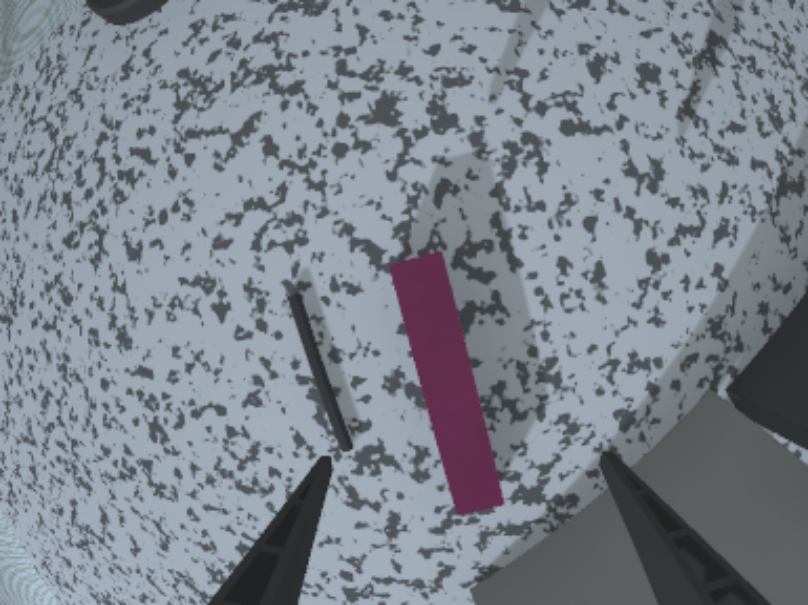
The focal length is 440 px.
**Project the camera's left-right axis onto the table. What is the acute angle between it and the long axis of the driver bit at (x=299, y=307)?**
approximately 72°

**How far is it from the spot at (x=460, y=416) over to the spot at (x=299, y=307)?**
approximately 8.5 cm

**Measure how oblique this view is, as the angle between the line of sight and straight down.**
approximately 8°

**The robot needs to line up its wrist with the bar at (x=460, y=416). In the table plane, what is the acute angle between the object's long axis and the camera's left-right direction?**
approximately 75°

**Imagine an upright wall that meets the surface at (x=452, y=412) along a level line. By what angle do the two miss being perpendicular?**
approximately 0°

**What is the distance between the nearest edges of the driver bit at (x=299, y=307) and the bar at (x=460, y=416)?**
approximately 4.1 cm

